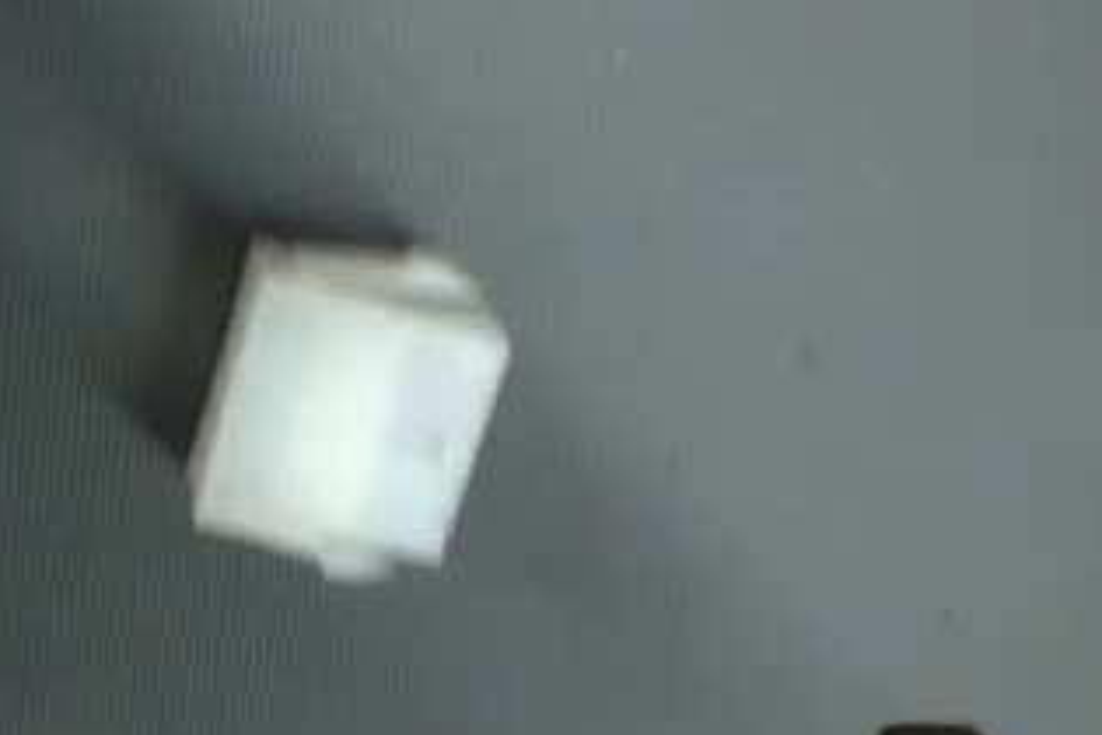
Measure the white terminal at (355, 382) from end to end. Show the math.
True span ≈ 2.9 cm
Edge pixels: (303, 556), (394, 254)
Span in the image = √((394 - 303)² + (556 - 254)²) = 315 px
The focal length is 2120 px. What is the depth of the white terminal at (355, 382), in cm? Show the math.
Distance from the camera = focal length × true span / span in the image = 2120 × 2.9 / 315 = 19.5 cm
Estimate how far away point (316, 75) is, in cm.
18.9
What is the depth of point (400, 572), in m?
0.206
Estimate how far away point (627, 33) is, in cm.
19.0
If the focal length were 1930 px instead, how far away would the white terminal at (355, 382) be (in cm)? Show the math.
Distance from the camera = focal length × true span / span in the image = 1930 × 2.9 / 315 = 17.8 cm
